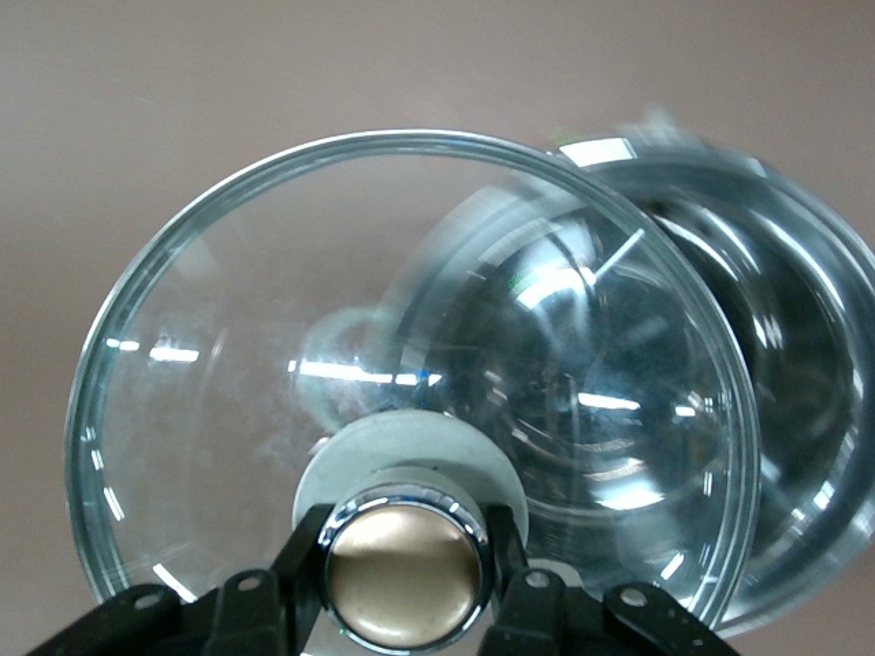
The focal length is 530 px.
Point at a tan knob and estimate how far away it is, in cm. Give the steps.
Location: (402, 563)
Opposite edges: (327, 576), (480, 576)
Size in the image = 480 - 327 = 153 px
Physical size ≈ 3.7 cm
Depth = focal length × physical size / size in the image = 530 × 3.7 / 153 = 12.8 cm
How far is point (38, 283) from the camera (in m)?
0.40
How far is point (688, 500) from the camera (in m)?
0.19
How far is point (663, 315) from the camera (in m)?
0.18
